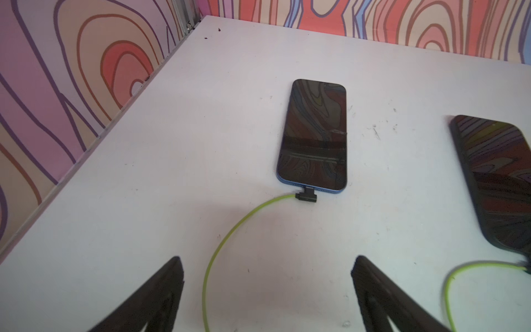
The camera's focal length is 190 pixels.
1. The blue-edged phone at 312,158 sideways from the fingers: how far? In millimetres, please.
right 49 millimetres
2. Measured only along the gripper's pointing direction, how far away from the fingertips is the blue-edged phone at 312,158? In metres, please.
0.113 metres
